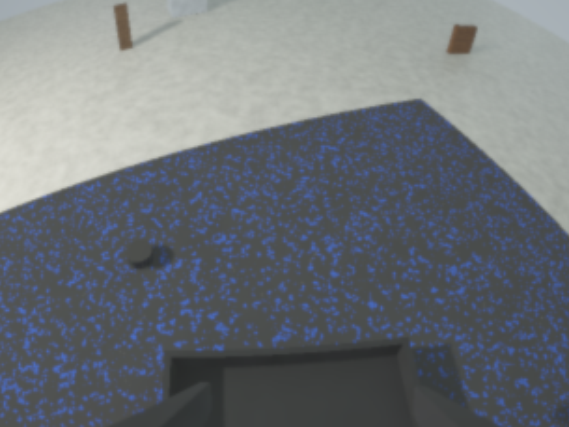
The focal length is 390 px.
Question: Checking: how far is pixel 17,317 from my camera right now?
Answer: 12.5 inches.

Question: Which one is farther, camera-wise: pixel 122,118 or the cap at 140,254?
Answer: Pixel 122,118.

Question: How far into the scene is pixel 374,403, counting from the camera?
Answer: 11.0 inches.

Question: Quick one: depth of pixel 463,84?
Answer: 80.8 inches.

Question: Who is nearer to the camera, pixel 351,157 or pixel 489,96?
Answer: Pixel 351,157.

Question: What's the camera's distance to pixel 215,243?
Answer: 15.4 inches.

